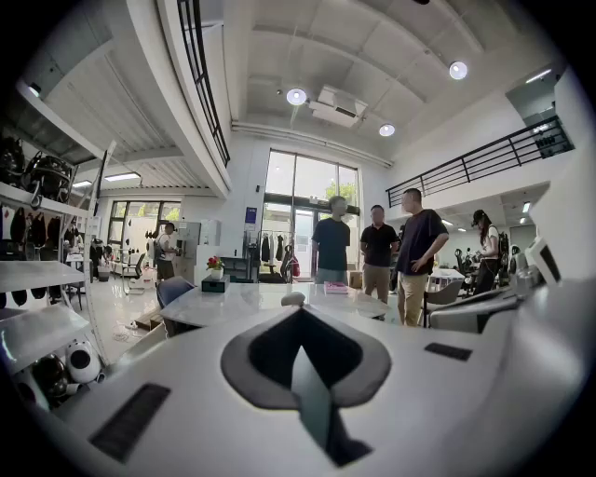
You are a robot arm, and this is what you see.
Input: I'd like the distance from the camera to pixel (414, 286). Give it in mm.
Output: 1032 millimetres.
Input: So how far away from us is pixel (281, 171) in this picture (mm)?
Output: Close to 4404 millimetres.
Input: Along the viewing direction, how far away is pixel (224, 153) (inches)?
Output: The camera is 128.0 inches from pixel (224, 153).
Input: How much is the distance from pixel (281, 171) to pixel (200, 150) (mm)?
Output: About 2957 millimetres, straight-line.
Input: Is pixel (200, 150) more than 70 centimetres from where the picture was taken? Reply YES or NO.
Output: YES
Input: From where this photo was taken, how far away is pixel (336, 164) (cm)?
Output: The depth is 510.8 centimetres.
